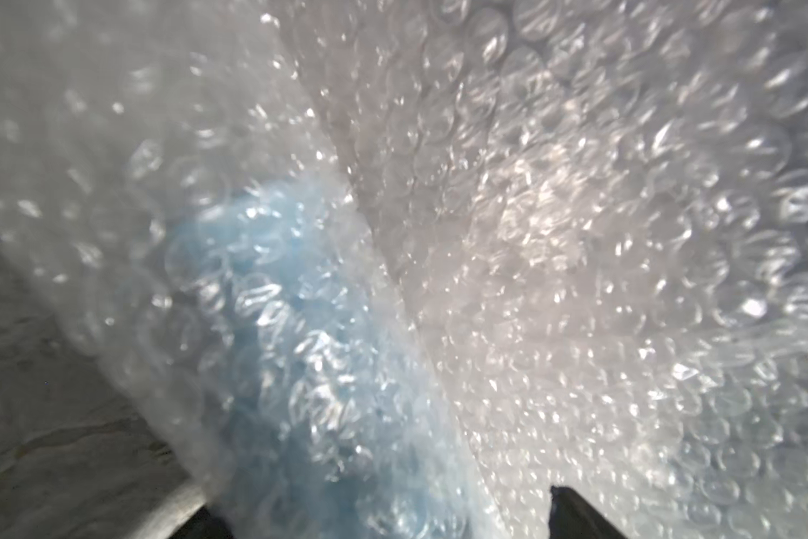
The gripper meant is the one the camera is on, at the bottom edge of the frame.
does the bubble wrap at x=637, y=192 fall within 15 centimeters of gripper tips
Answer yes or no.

Yes

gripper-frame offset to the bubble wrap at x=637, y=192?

Right 5.0 centimeters; up 7.4 centimeters; forward 1.8 centimeters

